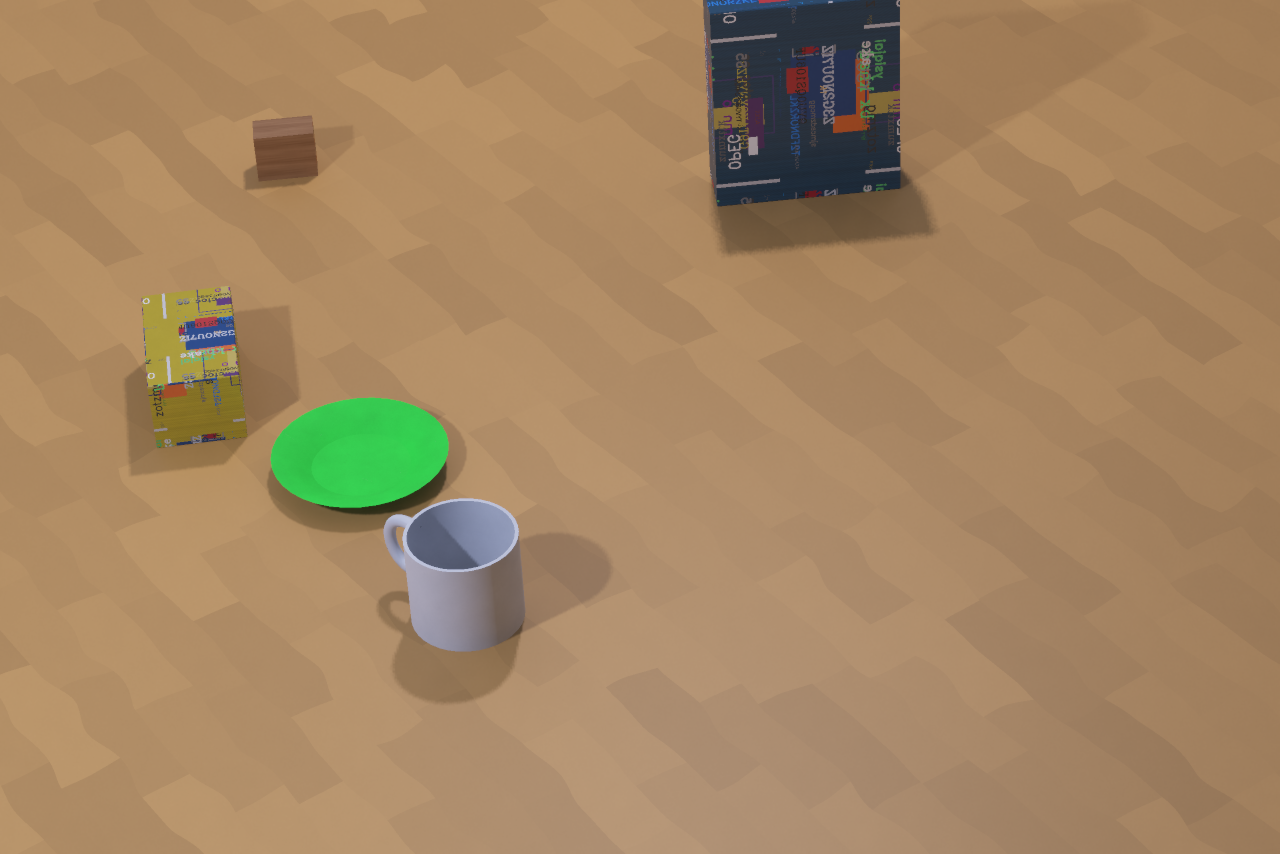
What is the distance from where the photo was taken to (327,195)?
3414 mm

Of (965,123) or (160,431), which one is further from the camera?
(965,123)

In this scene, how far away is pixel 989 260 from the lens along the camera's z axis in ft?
10.774

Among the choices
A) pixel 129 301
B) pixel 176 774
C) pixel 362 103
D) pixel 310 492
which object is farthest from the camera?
pixel 362 103

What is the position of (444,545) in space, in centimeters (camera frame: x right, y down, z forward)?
(-15.6, 9.4, 293.9)

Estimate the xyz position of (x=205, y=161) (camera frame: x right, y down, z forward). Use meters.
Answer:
(-0.408, -0.250, 3.469)

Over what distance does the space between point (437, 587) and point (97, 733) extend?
0.932 feet

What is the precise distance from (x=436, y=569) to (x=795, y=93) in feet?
2.228

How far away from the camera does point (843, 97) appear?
331.2 cm

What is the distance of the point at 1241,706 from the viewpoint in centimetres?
280.5

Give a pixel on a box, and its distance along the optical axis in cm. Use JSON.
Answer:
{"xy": [193, 367], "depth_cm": 309.9}

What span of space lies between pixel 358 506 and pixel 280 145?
0.524m

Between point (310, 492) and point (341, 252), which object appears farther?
point (341, 252)

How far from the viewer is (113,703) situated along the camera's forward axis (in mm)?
2867

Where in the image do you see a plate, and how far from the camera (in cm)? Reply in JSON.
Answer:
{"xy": [359, 452], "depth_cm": 309.8}

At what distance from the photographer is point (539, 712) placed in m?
2.836

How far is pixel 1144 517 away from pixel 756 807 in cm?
45.7

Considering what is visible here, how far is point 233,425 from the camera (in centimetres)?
311.8

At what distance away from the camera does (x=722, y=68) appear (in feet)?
10.761
